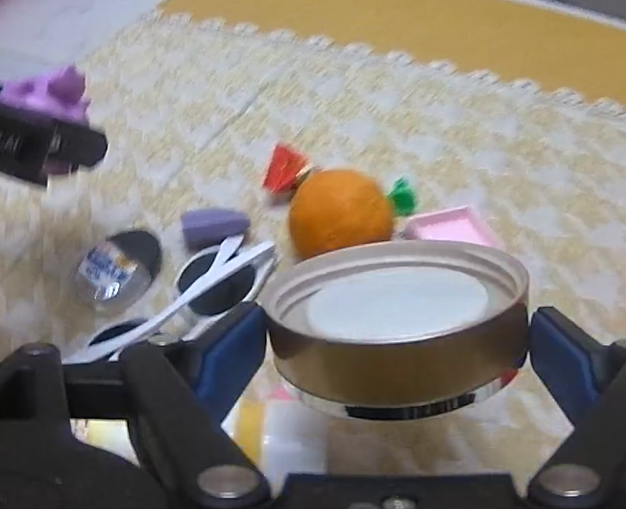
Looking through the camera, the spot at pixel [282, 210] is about 0.34 m away.
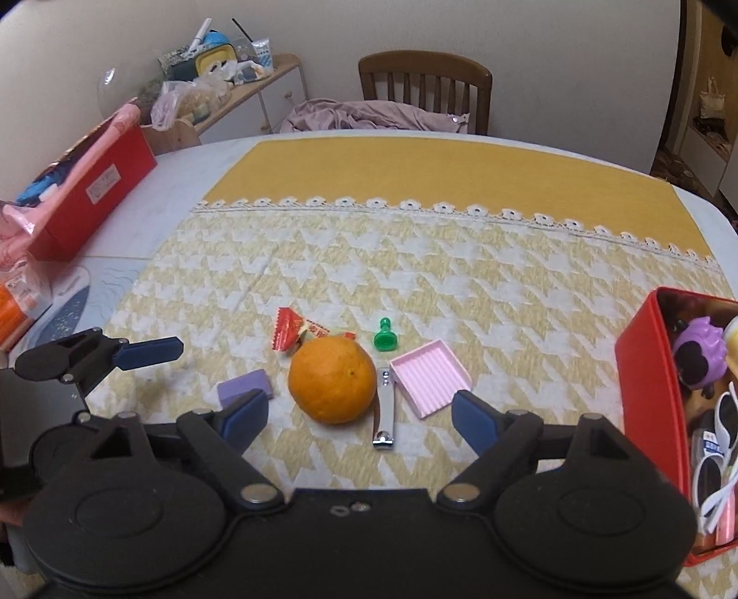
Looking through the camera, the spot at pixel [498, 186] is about 0.35 m away.
